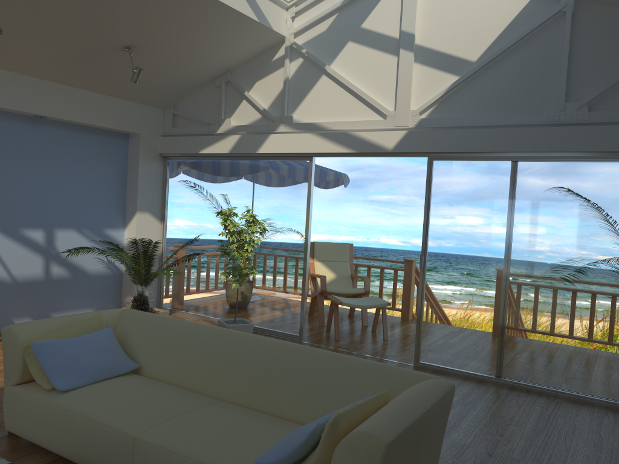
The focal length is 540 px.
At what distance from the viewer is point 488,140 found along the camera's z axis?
462 centimetres

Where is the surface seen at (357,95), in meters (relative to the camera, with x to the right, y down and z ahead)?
(0.48, -1.37, 5.37)

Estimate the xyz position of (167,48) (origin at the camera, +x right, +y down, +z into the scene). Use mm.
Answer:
(-1431, -1844, 5387)

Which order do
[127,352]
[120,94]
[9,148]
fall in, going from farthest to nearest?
[120,94], [9,148], [127,352]

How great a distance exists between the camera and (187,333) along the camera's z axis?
3.31m

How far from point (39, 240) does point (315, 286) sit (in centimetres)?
329

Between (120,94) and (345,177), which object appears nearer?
(120,94)

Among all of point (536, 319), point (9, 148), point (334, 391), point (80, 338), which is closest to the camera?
point (334, 391)

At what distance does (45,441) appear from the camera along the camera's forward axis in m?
2.81

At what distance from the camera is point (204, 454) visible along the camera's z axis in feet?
7.55

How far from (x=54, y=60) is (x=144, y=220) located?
7.10 feet

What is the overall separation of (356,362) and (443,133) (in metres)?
2.74

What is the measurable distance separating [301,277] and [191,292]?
1.62m

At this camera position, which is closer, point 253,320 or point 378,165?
point 253,320

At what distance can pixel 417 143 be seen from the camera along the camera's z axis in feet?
16.2

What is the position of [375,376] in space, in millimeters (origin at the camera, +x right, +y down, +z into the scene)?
(325, 715, 2659)

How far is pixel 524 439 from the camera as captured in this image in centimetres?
350

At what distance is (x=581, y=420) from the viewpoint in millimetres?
3909

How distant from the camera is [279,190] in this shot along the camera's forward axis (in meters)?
5.90

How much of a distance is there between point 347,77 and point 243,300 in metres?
2.73

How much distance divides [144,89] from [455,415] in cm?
471

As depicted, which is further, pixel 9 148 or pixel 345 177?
pixel 345 177

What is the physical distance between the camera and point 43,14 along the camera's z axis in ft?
14.5
